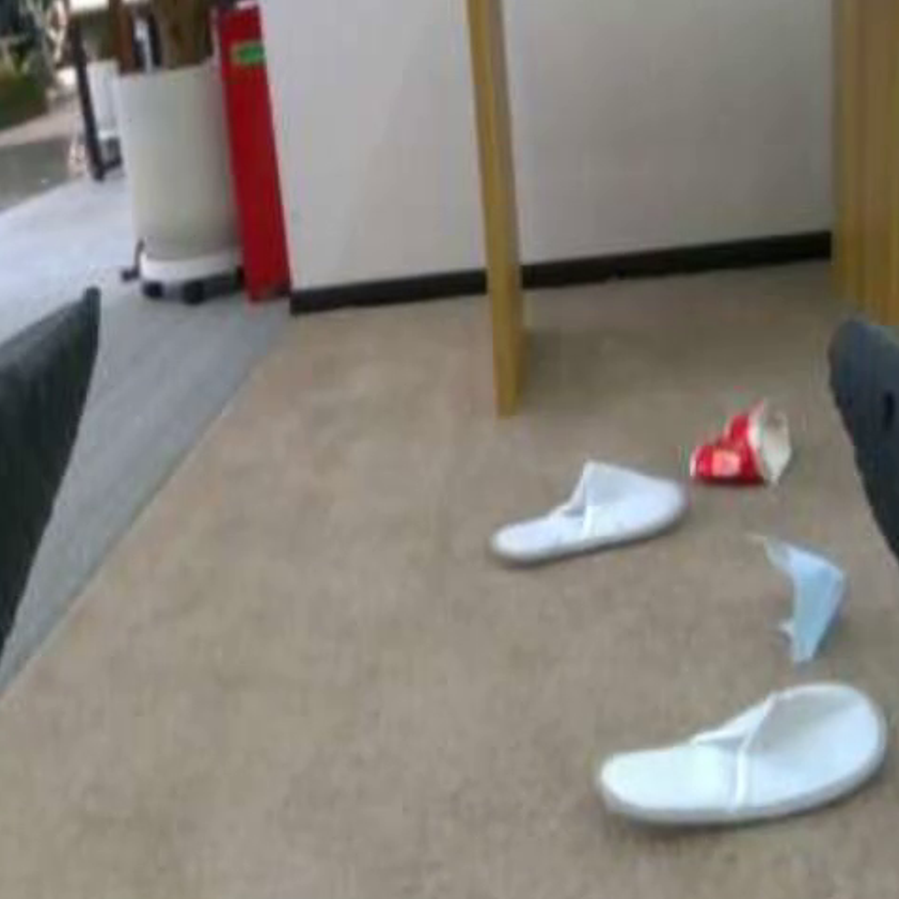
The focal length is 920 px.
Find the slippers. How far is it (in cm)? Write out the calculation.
Location: (753, 757)
Edge pixels: (624, 816), (882, 717)
Size in pixels = √((882 - 624)² + (816 - 717)²) = 276 px
Real size ≈ 23.6 cm
Depth = focal length × real size / size in pixels = 920 × 23.6 / 276 = 78.7 cm
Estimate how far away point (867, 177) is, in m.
1.647
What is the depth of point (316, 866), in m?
0.777
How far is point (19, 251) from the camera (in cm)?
345.3
